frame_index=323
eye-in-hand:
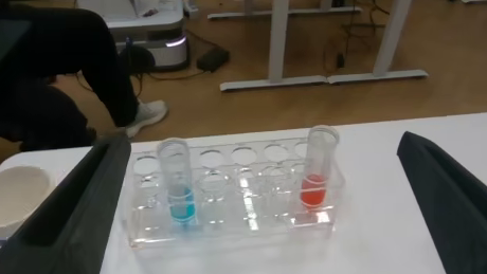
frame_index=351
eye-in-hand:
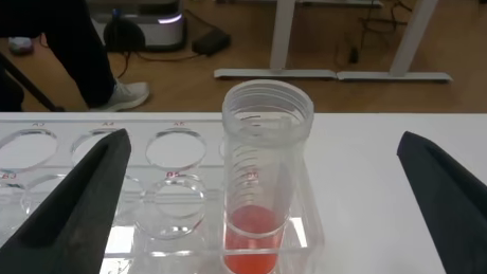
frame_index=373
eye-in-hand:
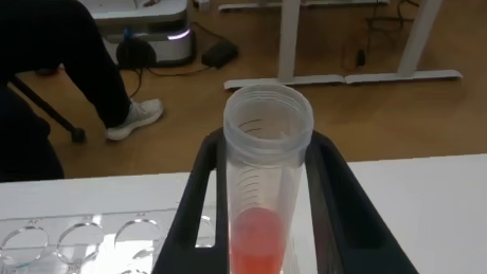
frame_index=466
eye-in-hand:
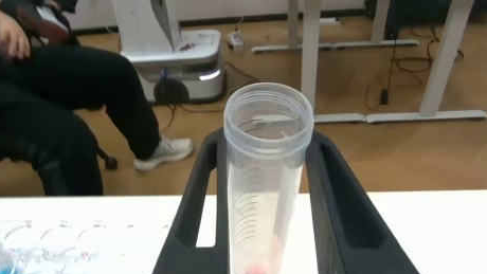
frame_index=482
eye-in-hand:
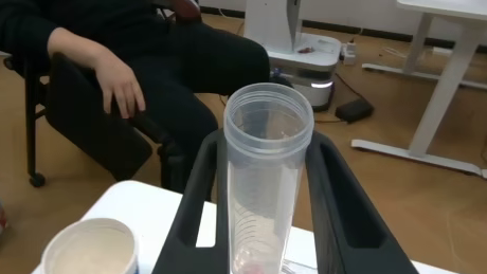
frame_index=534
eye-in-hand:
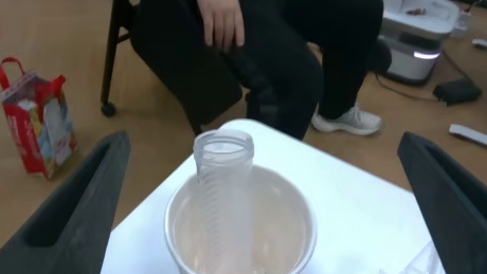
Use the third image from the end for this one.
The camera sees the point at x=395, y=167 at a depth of 1.479 m.
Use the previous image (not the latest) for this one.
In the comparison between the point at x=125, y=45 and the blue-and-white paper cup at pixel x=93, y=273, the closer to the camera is the blue-and-white paper cup at pixel x=93, y=273.
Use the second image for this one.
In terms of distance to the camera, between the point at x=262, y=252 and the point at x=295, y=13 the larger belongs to the point at x=295, y=13.
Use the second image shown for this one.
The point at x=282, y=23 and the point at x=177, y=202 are 1.382 m apart.
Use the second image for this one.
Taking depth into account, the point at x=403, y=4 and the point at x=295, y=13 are 0.874 m apart.
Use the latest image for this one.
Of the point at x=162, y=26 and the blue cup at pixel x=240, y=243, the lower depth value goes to the blue cup at pixel x=240, y=243.
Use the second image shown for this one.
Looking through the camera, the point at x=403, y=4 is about 2.530 m away.
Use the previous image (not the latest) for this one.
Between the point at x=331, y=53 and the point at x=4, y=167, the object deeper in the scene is the point at x=331, y=53.
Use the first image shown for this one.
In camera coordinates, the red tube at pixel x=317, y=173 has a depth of 0.353 m.
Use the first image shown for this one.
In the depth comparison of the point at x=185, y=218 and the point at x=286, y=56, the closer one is the point at x=185, y=218.
